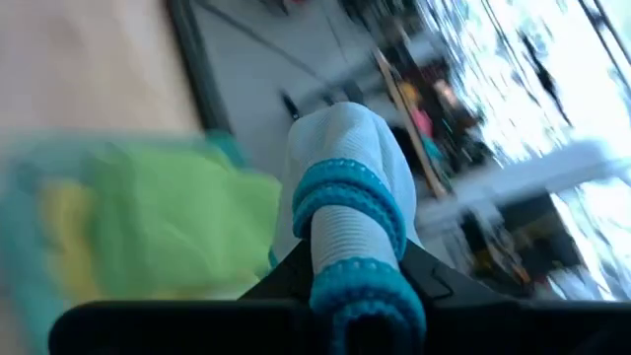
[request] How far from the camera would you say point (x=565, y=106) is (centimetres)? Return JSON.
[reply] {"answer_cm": 274.4}
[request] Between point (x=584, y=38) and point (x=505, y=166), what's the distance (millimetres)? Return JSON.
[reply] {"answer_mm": 1215}
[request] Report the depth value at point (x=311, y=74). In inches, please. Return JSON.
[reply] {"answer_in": 135.3}
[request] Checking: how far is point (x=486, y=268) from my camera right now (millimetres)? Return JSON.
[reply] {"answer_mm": 2679}
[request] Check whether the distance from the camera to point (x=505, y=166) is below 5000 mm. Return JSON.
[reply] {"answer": true}
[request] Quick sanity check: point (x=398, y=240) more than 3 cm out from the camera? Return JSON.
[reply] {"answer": true}
